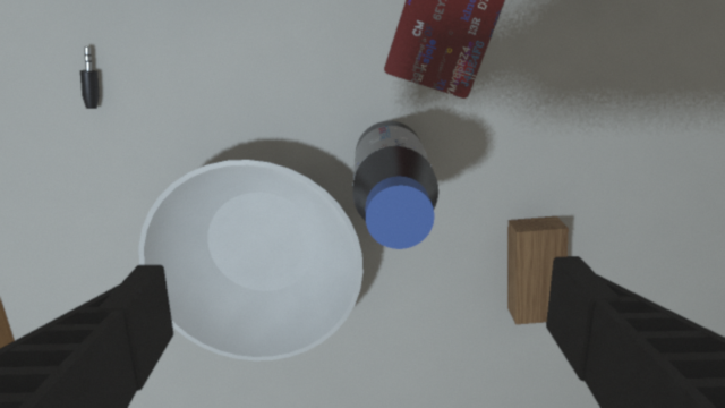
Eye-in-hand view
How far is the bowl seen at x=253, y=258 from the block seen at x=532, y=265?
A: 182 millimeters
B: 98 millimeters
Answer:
A
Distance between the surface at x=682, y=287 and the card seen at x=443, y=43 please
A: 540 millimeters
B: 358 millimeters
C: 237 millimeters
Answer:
C
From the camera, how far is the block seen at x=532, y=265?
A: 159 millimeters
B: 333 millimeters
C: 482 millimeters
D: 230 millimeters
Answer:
B
